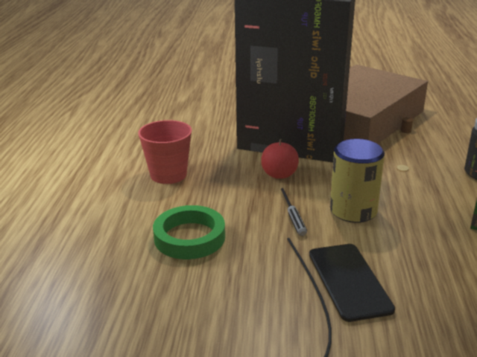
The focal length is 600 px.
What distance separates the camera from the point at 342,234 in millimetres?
890

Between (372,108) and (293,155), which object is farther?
(372,108)

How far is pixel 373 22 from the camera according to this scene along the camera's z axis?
1.889 meters

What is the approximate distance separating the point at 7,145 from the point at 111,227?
384 millimetres

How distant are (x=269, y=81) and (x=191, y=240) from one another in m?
0.352

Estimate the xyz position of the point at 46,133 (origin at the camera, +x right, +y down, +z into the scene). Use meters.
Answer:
(-0.386, -0.091, 1.207)

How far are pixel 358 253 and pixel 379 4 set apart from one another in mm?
1473

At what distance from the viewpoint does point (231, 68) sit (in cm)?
153.5

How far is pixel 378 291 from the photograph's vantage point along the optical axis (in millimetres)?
766

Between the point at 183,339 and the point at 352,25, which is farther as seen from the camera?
the point at 352,25

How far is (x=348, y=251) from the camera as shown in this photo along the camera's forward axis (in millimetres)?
841

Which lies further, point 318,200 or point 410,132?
point 410,132

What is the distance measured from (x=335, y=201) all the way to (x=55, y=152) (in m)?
0.545

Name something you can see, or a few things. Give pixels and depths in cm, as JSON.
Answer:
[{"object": "can", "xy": [356, 180], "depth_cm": 87.5}]

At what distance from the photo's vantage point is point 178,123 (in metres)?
1.044

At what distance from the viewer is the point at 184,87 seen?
142.0 centimetres

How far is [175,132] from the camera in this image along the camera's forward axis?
41.39 inches

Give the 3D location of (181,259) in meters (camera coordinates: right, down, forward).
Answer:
(-0.080, 0.114, 0.842)
